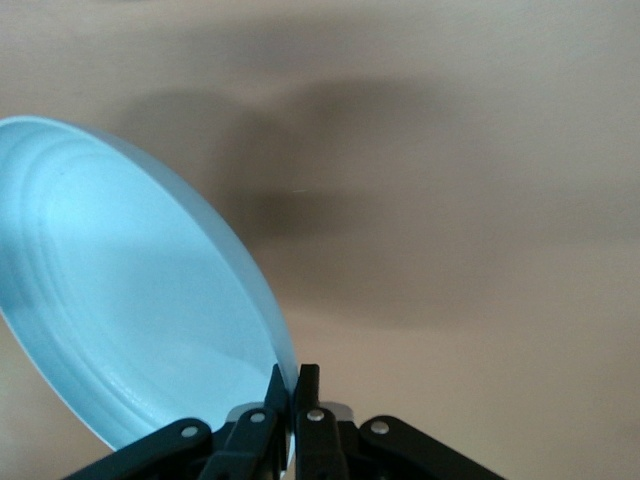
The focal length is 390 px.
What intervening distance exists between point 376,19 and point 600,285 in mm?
252

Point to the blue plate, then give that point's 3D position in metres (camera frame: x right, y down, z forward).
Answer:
(131, 301), at (-0.098, 0.031, 0.197)

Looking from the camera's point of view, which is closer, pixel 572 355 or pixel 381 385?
pixel 572 355

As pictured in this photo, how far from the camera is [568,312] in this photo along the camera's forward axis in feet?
1.011

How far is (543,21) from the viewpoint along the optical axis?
0.710 ft

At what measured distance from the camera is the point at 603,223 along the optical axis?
26.8 centimetres

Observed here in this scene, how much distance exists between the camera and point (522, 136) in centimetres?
24.9

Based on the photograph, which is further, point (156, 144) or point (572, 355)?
point (572, 355)

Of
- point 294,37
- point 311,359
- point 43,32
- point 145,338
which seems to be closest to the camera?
point 145,338

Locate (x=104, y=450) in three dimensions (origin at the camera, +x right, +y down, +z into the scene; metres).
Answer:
(-0.312, 0.299, 0.548)

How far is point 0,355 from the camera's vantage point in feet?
1.590

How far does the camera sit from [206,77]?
267mm

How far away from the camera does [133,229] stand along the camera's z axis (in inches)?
6.85

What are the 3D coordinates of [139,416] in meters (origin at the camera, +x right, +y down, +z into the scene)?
(-0.108, 0.103, 0.226)

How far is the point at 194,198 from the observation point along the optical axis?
0.144 m

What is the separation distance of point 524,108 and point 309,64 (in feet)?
0.456

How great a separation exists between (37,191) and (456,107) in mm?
236

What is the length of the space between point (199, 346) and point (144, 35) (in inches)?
8.33
